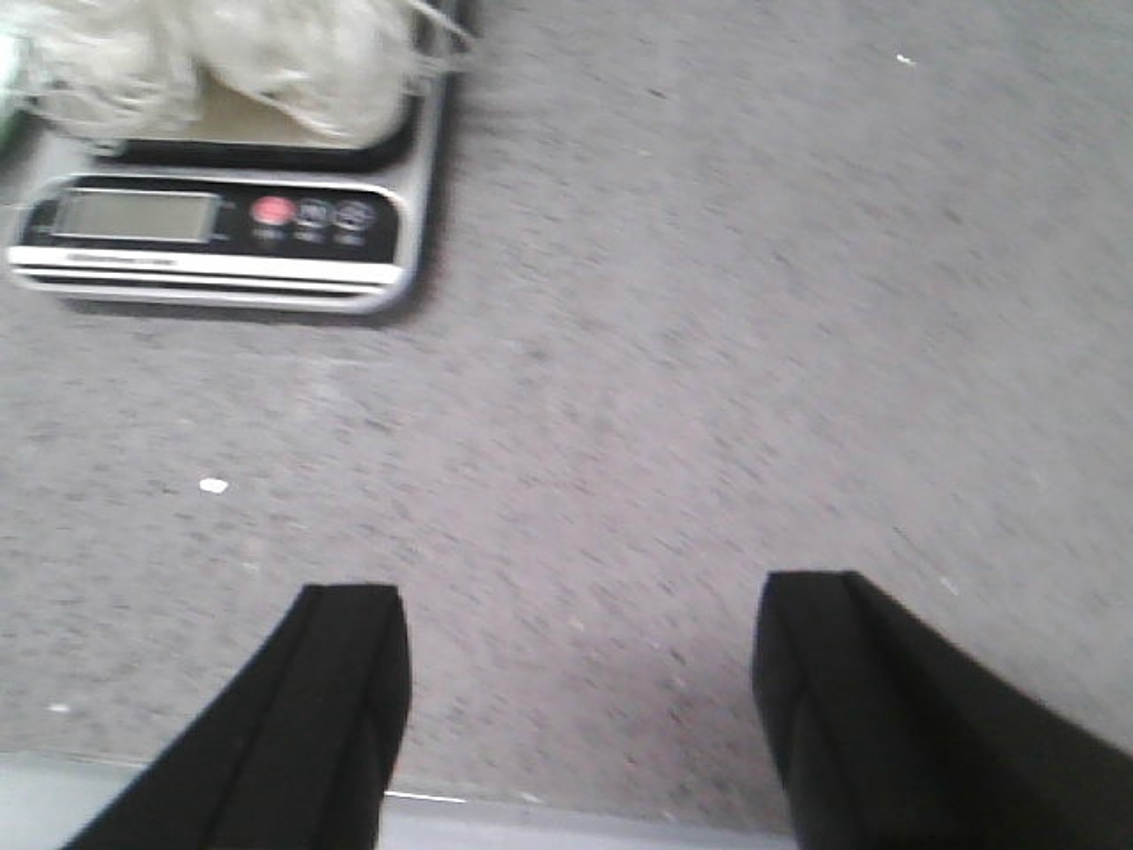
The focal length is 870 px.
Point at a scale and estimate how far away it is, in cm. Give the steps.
Position in the image: (234, 211)
Edge pixels: (36, 193), (429, 193)
Span in the image = 429 − 36 = 393 px
Actual span ≈ 14.7 cm
Distance = focal length × actual span ÷ span in the image = 870 × 14.7 ÷ 393 = 32.5 cm
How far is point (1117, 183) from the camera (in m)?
0.345
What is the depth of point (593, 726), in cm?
26.0
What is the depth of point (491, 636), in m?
0.272
